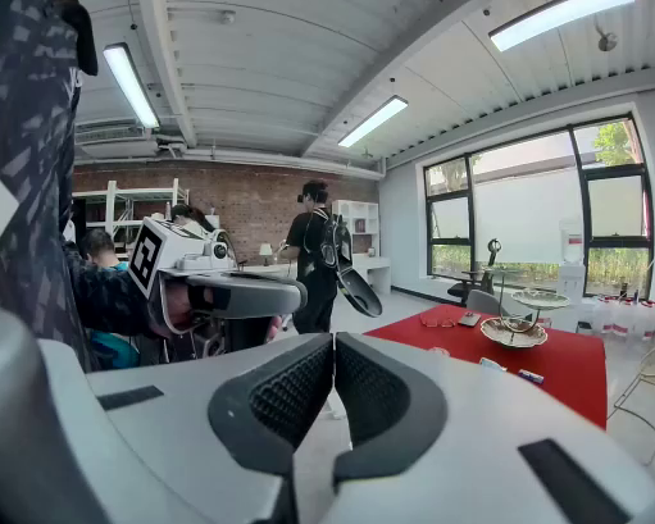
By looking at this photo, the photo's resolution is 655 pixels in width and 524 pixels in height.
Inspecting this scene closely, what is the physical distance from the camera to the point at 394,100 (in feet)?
4.856

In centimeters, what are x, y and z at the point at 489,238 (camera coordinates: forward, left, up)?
(254.6, -260.4, 31.2)

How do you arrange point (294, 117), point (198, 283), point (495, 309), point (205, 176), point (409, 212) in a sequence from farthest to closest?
point (409, 212) > point (205, 176) > point (294, 117) > point (495, 309) > point (198, 283)

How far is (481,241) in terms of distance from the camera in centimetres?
266.4

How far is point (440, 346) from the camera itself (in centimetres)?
62.6

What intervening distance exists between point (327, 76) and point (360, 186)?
276.1 centimetres

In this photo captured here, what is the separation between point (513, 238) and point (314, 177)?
3.708 metres

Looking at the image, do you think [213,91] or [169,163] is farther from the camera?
[169,163]

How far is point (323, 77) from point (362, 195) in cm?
281.0

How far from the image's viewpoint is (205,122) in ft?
7.168

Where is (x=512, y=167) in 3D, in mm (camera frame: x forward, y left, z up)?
(2016, -2822, 1373)

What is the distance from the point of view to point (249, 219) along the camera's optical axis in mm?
3232

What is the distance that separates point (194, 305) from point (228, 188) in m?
3.524

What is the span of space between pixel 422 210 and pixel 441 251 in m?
0.901

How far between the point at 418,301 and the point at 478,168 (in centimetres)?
261.8

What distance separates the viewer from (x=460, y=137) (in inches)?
90.81

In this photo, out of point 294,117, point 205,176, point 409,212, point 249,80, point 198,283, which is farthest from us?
point 409,212

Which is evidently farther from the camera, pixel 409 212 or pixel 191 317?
pixel 409 212

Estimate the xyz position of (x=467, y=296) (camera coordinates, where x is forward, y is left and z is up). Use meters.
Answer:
(2.220, -1.832, -0.500)

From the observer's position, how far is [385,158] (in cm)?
380.1

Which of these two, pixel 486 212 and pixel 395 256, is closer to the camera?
pixel 486 212

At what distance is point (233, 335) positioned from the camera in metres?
0.197

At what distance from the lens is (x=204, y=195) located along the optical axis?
2.867 m
